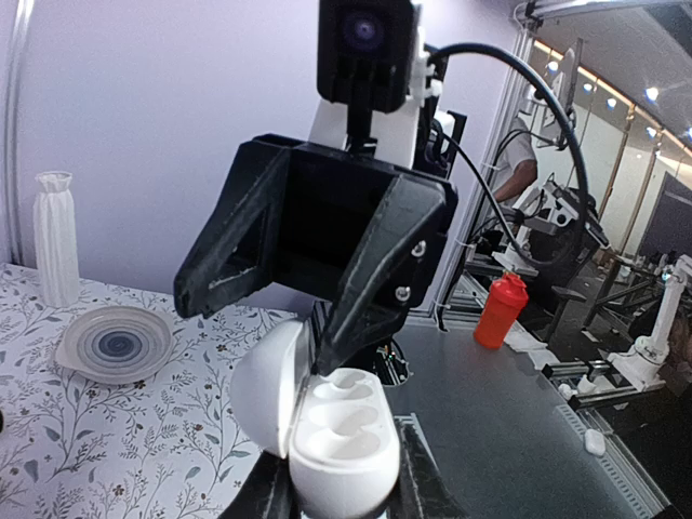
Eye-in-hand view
In this image, the depth of the surface at x=243, y=203 is roughly 12.5 cm.
In this image, the depth of the surface at x=442, y=38 is roughly 62.0 cm.
In this image, the depth of the surface at x=300, y=120 is roughly 64.7 cm.
In this image, the depth of the surface at x=409, y=241 is roughly 12.2 cm.
In this image, the depth of the surface at x=263, y=193 is roughly 13.7 cm.
In this image, the depth of the surface at x=117, y=144 is roughly 59.9 cm.
From the lens, the surface at x=85, y=412 is about 37.7 cm away.
